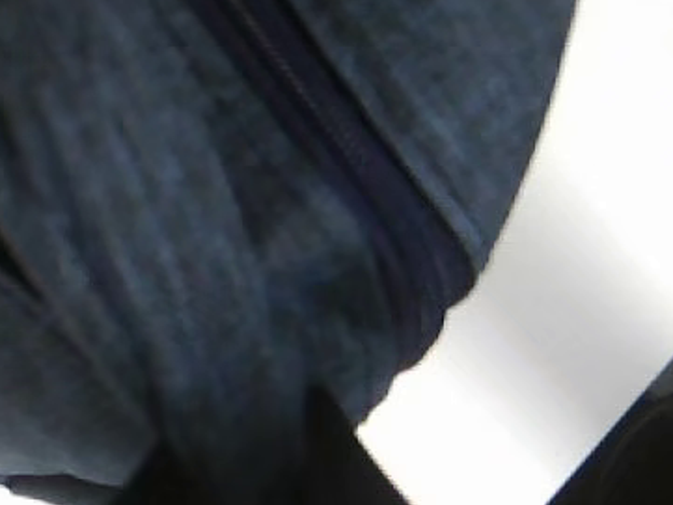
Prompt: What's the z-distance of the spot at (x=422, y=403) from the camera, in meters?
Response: 0.250 m

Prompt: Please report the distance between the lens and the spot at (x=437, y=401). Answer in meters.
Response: 0.251 m

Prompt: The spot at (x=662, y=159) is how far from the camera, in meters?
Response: 0.271 m

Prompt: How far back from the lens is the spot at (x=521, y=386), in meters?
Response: 0.261 m

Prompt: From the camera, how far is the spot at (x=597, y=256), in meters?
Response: 0.267 m

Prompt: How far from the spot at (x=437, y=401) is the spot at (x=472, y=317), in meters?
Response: 0.024 m

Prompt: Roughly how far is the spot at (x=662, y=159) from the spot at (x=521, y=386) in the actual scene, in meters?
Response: 0.076 m

